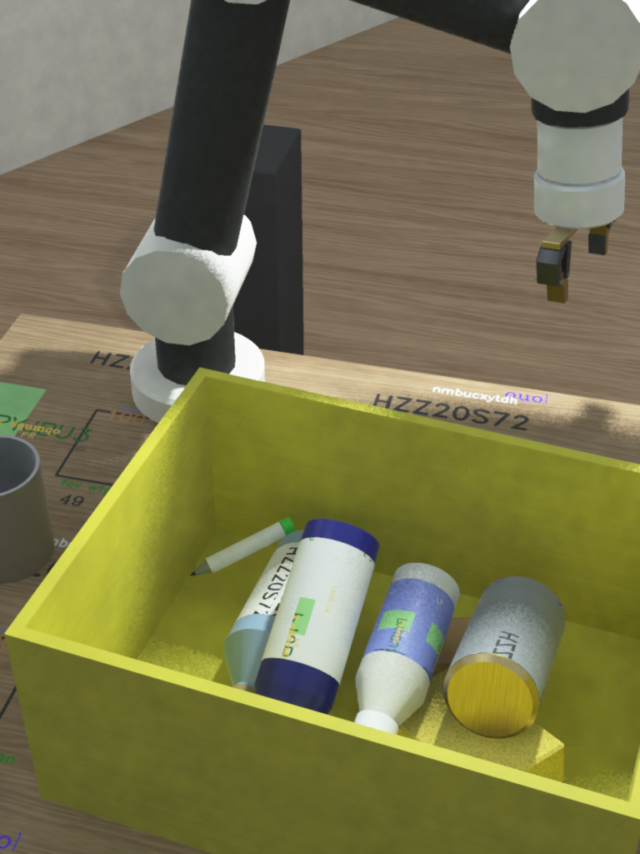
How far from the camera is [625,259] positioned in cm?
316.6

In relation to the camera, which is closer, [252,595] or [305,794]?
[305,794]

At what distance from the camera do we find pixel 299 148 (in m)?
2.238

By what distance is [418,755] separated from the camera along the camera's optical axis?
0.763 metres

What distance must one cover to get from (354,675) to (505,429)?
340mm

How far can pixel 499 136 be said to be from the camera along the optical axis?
12.027 feet

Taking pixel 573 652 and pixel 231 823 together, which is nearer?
pixel 231 823

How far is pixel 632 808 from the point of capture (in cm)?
73.5

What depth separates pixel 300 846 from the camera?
864 mm

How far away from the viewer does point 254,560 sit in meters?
1.123

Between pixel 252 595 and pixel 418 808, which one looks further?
pixel 252 595

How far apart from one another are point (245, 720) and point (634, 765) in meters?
0.321

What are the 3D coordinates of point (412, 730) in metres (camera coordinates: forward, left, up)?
(0.924, -0.064, -0.210)

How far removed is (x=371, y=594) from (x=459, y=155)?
2654 mm

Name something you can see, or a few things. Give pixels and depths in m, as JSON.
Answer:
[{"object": "marker", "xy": [245, 547], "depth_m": 1.058}, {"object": "bottle", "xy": [405, 645], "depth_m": 0.922}]

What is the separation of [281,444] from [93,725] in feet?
0.957

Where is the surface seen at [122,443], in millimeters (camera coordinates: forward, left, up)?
(1249, 186, -15)

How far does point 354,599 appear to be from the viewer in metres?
0.938
